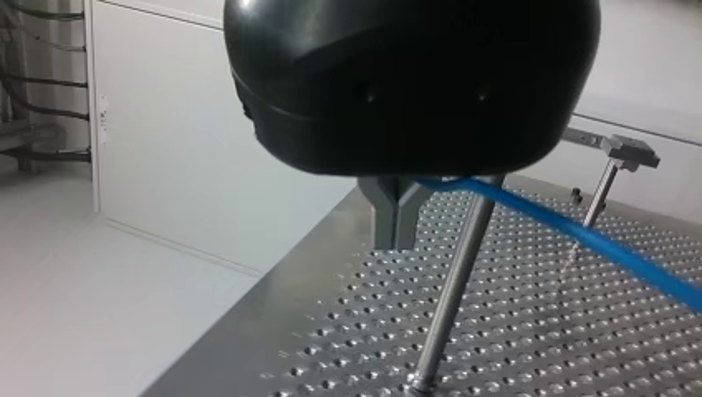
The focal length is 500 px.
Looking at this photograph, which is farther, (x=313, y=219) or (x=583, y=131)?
(x=313, y=219)

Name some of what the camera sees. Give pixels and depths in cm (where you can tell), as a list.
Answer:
- upright steel post [451,298]: 27.0 cm
- cable [580,237]

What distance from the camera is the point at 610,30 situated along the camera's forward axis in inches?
48.26

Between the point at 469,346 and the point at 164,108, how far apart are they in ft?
4.206

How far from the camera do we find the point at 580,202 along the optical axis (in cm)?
65.7

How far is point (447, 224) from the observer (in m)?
0.521

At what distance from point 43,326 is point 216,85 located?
28.48 inches

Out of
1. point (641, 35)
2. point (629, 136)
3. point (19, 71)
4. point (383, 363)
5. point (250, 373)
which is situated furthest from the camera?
point (19, 71)

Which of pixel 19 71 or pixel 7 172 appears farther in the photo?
pixel 7 172

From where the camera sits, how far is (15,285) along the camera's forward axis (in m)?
1.307

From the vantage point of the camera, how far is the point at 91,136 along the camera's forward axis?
1528mm

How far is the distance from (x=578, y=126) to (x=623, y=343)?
80.5 cm

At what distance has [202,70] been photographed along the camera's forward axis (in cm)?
131.9

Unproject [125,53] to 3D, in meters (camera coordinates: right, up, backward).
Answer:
(-0.632, 0.438, -1.378)

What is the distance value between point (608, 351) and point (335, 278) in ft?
0.683

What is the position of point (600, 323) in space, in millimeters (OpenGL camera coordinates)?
(195, -88, -405)

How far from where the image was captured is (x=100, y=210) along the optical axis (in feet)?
5.348

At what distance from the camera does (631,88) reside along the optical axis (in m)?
1.260
